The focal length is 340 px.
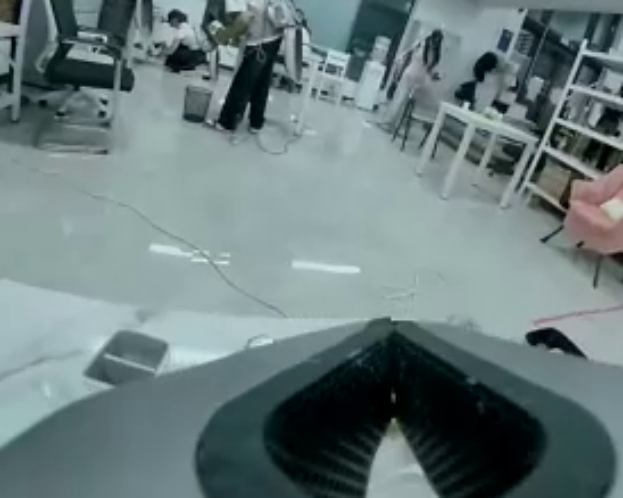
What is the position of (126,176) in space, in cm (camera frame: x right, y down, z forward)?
(-102.0, -35.0, 180.5)

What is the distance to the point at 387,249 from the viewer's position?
188.6cm

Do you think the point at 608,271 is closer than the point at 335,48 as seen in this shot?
Yes

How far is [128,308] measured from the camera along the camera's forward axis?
643 mm

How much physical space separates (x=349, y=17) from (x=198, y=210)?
3.906m

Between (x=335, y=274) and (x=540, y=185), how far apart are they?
9.842ft

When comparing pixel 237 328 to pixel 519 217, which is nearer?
pixel 237 328

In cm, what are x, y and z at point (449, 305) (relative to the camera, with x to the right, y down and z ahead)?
(63.4, 29.0, 157.0)

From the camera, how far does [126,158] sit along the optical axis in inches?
77.42

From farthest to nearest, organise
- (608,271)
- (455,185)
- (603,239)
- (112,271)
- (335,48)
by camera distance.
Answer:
(335,48) → (455,185) → (608,271) → (603,239) → (112,271)

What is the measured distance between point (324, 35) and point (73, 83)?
3.643m

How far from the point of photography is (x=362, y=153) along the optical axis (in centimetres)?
323.4

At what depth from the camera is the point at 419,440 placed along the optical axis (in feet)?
0.325

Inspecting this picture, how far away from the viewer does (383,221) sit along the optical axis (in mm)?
2148

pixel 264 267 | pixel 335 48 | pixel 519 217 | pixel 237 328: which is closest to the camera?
pixel 237 328

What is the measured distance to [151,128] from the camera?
2422mm

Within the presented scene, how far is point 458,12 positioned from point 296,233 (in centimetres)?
425.0

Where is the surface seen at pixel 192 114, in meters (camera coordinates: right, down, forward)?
(-1.039, -1.074, 2.735)

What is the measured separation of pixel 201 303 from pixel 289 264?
1.466 ft

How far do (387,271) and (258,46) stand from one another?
191.3 cm

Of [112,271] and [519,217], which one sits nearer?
[112,271]

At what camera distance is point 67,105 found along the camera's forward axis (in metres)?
2.147

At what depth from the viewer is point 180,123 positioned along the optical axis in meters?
2.655
